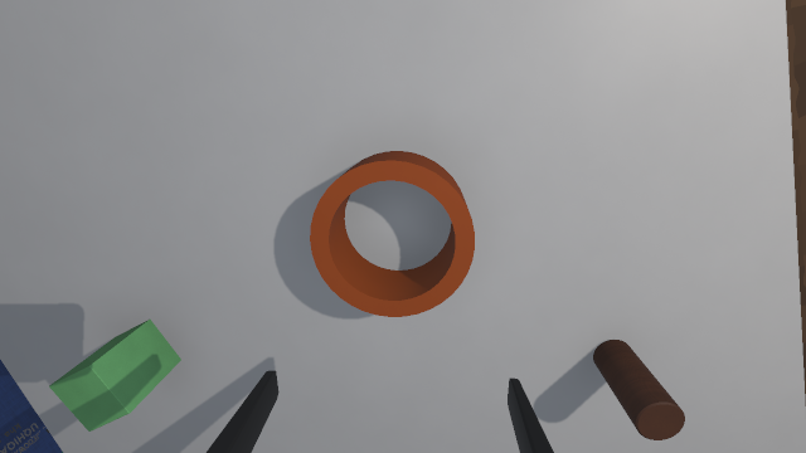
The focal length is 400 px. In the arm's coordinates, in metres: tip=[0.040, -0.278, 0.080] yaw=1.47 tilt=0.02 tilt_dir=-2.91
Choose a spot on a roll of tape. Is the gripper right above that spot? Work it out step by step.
Roll of tape: pixel (379, 281)
Spot straight below the gripper: (412, 230)
Error right in the image ~ -0.021 m
Error up in the image ~ -0.030 m
Image right, in the arm's axes = (cos(yaw), sin(yaw)) = (cos(1.47), sin(1.47)) = (0.101, 0.995)
Image up, in the arm's axes = (-sin(yaw), cos(yaw)) = (-0.995, 0.101)
Move = error right * image right + error up * image up = -0.021 * (0.101, 0.995) + (-0.030) * (-0.995, 0.101) = (0.028, -0.024) m
Goal = tip + move = (0.040, -0.278) + (0.028, -0.024) = (0.068, -0.302) m
Distance to move = sqrt(0.028**2 + (-0.024)**2) = 0.037 m
Lined up (within 0.02 m)? 0.037 >= 0.02, so no
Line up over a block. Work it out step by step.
Block: pixel (116, 376)
Spot straight below the gripper: (412, 230)
Error right in the image ~ -0.202 m
Error up in the image ~ -0.093 m
Image right, in the arm's axes = (cos(yaw), sin(yaw)) = (cos(1.47), sin(1.47)) = (0.101, 0.995)
Image up, in the arm's axes = (-sin(yaw), cos(yaw)) = (-0.995, 0.101)
Move = error right * image right + error up * image up = -0.202 * (0.101, 0.995) + (-0.093) * (-0.995, 0.101) = (0.072, -0.210) m
Goal = tip + move = (0.040, -0.278) + (0.072, -0.210) = (0.112, -0.488) m
Distance to move = sqrt(0.072**2 + (-0.210)**2) = 0.222 m
Already lined up (within 0.02 m)? 0.222 >= 0.02, so no
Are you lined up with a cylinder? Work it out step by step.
Cylinder: pixel (639, 391)
Spot straight below the gripper: (412, 230)
Error right in the image ~ 0.143 m
Error up in the image ~ -0.087 m
Image right, in the arm's axes = (cos(yaw), sin(yaw)) = (cos(1.47), sin(1.47)) = (0.101, 0.995)
Image up, in the arm's axes = (-sin(yaw), cos(yaw)) = (-0.995, 0.101)
Move = error right * image right + error up * image up = 0.143 * (0.101, 0.995) + (-0.087) * (-0.995, 0.101) = (0.101, 0.133) m
Goal = tip + move = (0.040, -0.278) + (0.101, 0.133) = (0.141, -0.145) m
Distance to move = sqrt(0.101**2 + 0.133**2) = 0.167 m
Lined up (within 0.02 m)? 0.167 >= 0.02, so no
